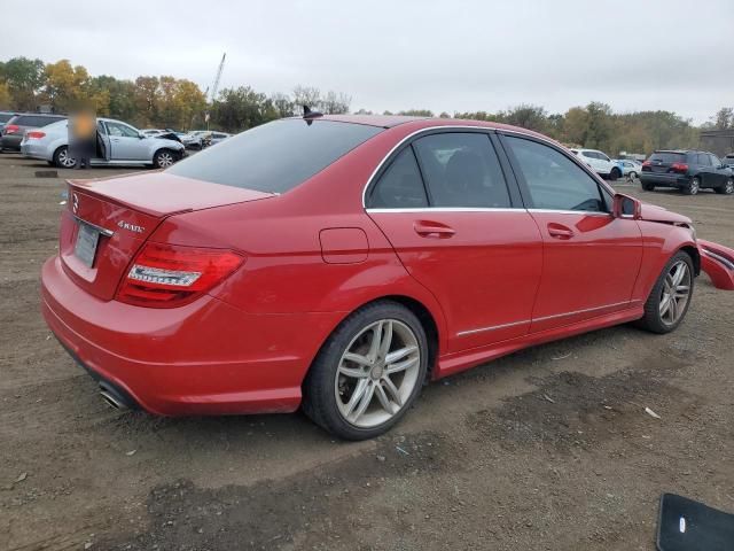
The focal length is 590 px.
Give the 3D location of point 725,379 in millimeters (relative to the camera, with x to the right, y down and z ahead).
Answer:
(2482, 719, 4117)

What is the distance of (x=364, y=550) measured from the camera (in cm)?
224

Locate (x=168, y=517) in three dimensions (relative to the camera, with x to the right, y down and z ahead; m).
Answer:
(-0.78, 0.95, 2.34)

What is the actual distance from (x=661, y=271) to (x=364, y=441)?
307 centimetres

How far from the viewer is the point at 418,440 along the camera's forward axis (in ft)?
10.00

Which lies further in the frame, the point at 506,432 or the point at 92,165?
the point at 92,165

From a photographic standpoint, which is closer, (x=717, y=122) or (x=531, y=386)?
(x=531, y=386)

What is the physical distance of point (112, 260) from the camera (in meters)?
2.53

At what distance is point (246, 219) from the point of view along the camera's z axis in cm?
247

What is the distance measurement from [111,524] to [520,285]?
7.96 ft

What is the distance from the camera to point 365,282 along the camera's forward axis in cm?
272

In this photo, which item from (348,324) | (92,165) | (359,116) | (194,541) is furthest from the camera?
(92,165)

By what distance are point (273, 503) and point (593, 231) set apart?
2.73 m

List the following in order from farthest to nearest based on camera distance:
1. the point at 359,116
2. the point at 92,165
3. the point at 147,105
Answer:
the point at 147,105 → the point at 92,165 → the point at 359,116

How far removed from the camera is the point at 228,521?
92.0 inches

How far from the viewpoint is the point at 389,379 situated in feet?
9.98

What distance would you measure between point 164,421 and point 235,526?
0.92 metres

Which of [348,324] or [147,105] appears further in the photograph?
[147,105]

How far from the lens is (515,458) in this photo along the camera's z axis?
2943 millimetres

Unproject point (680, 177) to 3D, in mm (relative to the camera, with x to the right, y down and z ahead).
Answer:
(11533, -3605, 21859)

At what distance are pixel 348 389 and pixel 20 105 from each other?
74472 millimetres

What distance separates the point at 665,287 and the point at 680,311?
39 centimetres

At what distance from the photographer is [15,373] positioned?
3.45 meters
